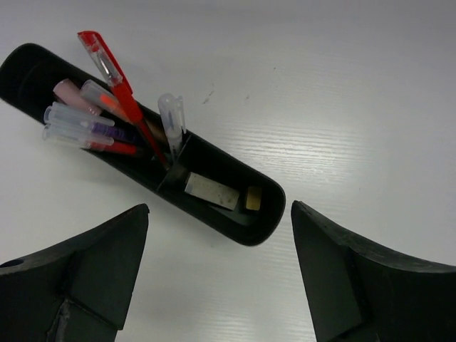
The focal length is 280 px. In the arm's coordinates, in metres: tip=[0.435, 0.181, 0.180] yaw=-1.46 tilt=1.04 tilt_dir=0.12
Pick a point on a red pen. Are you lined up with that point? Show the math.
Red pen: pixel (103, 58)
Where the gripper would land, going straight down: (227, 215)
Gap right in the picture ≈ -0.073 m
Gap up in the picture ≈ 0.095 m
Picture right, in the arm's axes = (cos(yaw), sin(yaw)) = (cos(-1.46), sin(-1.46)) = (0.111, -0.994)
Picture up, in the arm's axes = (-sin(yaw), cos(yaw)) = (0.994, 0.111)
Move = gap right · picture right + gap up · picture up = -0.073 · (0.111, -0.994) + 0.095 · (0.994, 0.111) = (0.086, 0.083) m
New position = tip + move = (0.435, 0.181) + (0.086, 0.083) = (0.521, 0.264) m
Distance to move = √(0.086² + 0.083²) = 0.120 m
Lined up (within 0.02 m)? 0.120 ≥ 0.02, so no
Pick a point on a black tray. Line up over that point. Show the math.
Black tray: pixel (30, 71)
Where the gripper would land, going straight down: (227, 215)
Gap right in the picture ≈ -0.157 m
Gap up in the picture ≈ 0.115 m
Picture right, in the arm's axes = (cos(yaw), sin(yaw)) = (cos(-1.46), sin(-1.46)) = (0.111, -0.994)
Picture up, in the arm's axes = (-sin(yaw), cos(yaw)) = (0.994, 0.111)
Move = gap right · picture right + gap up · picture up = -0.157 · (0.111, -0.994) + 0.115 · (0.994, 0.111) = (0.097, 0.169) m
New position = tip + move = (0.435, 0.181) + (0.097, 0.169) = (0.532, 0.350) m
Distance to move = √(0.097² + 0.169²) = 0.195 m
Lined up to begin with (within 0.02 m)? 0.195 ≥ 0.02, so no
